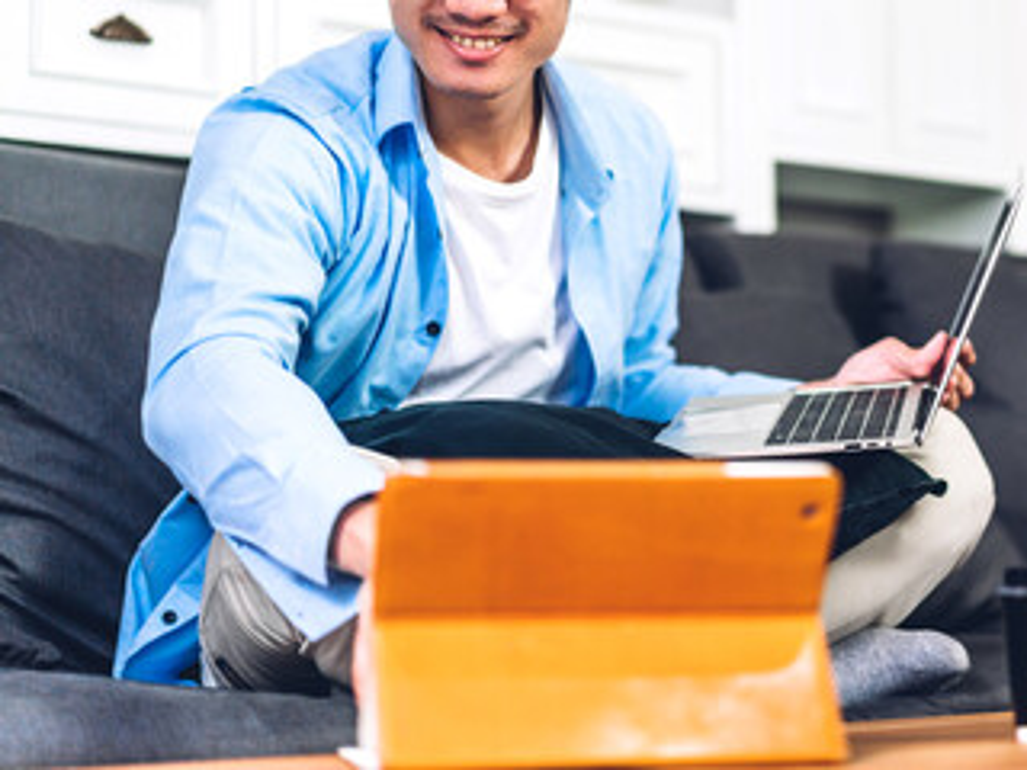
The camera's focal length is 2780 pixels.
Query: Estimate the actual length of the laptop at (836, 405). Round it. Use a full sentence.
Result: Along its longest axis, the laptop at (836, 405) measures 1ft.
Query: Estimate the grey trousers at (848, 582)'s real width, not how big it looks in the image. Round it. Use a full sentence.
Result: The grey trousers at (848, 582) is approximately 1ft in width.
